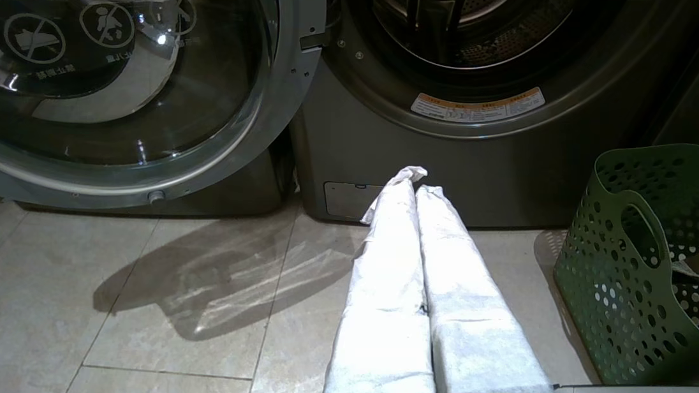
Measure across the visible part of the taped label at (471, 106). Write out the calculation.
Actual size ≈ 24.2 cm
Opposite edges: (411, 109), (544, 103)
Apparent size = sqrt((544 - 411)^2 + (109 - 103)^2) = 133 px
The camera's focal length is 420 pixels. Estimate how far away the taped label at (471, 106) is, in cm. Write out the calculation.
Depth = focal length * actual size / apparent size = 420 * 24.2 / 133 = 76.4 cm
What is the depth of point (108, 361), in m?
0.792
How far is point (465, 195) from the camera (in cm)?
90.3
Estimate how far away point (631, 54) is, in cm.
67.2
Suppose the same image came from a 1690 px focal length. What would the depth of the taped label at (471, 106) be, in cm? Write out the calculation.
Depth = focal length * actual size / apparent size = 1690 * 24.2 / 133 = 307.5 cm
